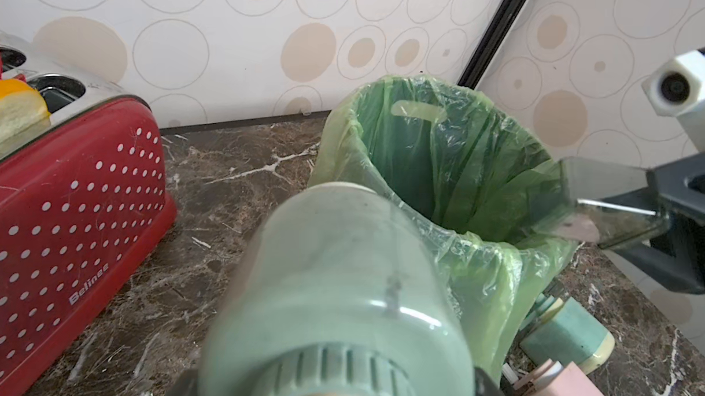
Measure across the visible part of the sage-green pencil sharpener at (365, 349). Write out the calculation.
Real size ≈ 5.1 cm
Edge pixels: (202, 349), (468, 349)
Size in the image = 468 − 202 = 266 px
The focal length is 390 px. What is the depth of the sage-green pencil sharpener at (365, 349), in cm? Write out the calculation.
Depth = focal length × real size / size in the image = 390 × 5.1 / 266 = 7.5 cm
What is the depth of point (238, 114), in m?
0.68
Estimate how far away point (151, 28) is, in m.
0.52
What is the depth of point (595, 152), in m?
0.73
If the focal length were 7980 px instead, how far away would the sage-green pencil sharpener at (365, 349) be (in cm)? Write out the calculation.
Depth = focal length × real size / size in the image = 7980 × 5.1 / 266 = 153.0 cm
